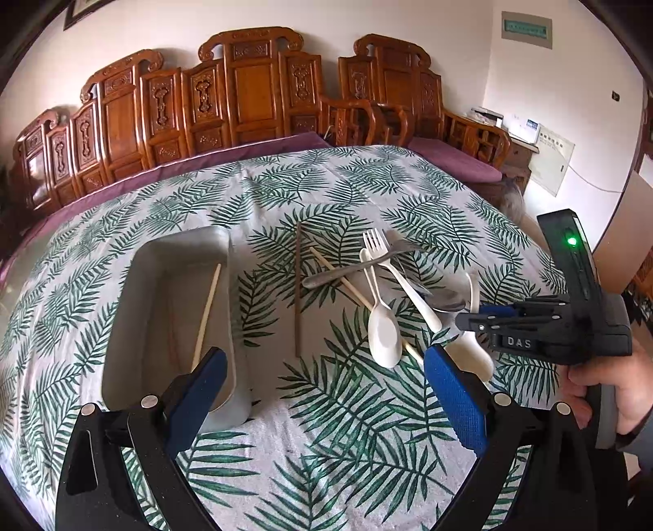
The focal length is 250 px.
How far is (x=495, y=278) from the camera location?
29.7cm

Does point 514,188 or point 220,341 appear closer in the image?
point 220,341

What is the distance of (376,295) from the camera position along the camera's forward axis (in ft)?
0.883

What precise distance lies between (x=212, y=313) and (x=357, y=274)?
0.170 meters

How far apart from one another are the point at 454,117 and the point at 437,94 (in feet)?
0.663

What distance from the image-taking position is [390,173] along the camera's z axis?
521 millimetres

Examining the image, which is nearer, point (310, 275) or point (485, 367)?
point (485, 367)

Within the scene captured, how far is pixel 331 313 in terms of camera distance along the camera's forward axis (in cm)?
25.2

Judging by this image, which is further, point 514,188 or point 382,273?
point 514,188

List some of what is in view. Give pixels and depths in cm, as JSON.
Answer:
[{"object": "grey tray", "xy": [163, 326], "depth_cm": 22.6}]

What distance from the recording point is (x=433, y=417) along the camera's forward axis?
0.576 feet

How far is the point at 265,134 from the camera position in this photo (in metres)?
1.063

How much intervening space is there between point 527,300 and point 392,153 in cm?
57.6

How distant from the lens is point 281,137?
1.102 metres

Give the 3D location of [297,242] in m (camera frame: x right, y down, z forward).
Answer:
(-0.037, -0.046, 0.324)

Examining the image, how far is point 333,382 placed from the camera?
20.1cm

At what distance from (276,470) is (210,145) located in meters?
1.275

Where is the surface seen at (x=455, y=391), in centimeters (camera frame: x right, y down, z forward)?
(5.0, 4.4, 8.0)
